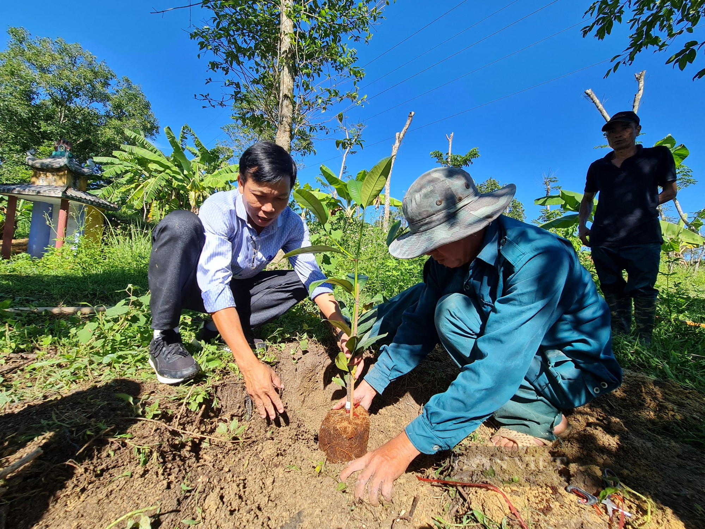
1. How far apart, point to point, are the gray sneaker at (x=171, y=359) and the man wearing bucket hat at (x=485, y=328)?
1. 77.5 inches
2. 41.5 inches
2
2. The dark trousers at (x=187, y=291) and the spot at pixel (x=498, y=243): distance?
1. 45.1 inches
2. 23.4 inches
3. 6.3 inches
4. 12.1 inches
1
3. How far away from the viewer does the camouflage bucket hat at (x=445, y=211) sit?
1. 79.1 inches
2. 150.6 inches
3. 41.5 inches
3
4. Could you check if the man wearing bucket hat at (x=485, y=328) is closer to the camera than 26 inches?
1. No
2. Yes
1
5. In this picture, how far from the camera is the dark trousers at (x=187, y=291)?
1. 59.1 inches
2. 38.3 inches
1
